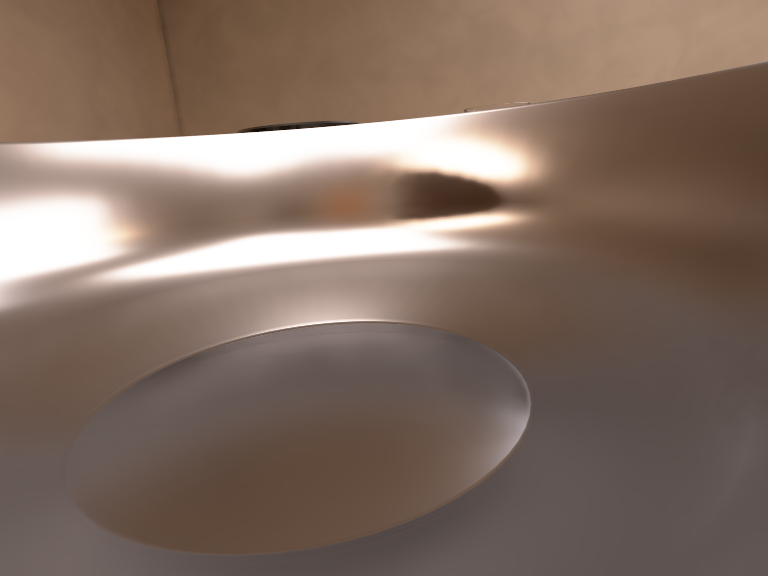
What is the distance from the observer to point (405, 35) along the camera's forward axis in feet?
13.77

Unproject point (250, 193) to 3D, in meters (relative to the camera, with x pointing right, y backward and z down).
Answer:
(-0.060, -0.228, -0.043)

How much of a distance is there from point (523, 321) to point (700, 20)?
480.6cm

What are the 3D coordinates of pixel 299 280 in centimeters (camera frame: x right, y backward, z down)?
(-3.5, -20.9, -0.3)

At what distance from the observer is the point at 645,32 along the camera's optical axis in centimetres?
389.9

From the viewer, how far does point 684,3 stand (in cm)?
380.7

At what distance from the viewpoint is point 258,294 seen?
0.20 metres

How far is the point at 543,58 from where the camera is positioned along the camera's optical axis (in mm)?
4066

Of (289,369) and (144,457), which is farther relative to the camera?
(289,369)

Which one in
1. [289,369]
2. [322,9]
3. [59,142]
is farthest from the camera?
[322,9]

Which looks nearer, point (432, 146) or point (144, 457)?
point (144, 457)

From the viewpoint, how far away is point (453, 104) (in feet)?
14.02

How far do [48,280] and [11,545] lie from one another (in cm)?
12.2

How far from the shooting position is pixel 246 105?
457.8cm

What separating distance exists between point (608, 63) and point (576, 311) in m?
4.58

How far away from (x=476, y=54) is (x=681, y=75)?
1.60 m

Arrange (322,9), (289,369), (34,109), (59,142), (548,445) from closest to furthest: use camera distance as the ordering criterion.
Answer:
1. (548,445)
2. (289,369)
3. (59,142)
4. (34,109)
5. (322,9)

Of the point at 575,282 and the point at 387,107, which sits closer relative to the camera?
the point at 575,282

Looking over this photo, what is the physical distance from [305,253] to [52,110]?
3.94 metres

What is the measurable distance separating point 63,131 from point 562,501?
13.554 ft

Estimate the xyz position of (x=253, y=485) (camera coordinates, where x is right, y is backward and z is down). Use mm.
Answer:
(-25, -95, 37)

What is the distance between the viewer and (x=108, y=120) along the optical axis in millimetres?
3825

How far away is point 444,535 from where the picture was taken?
7.3cm
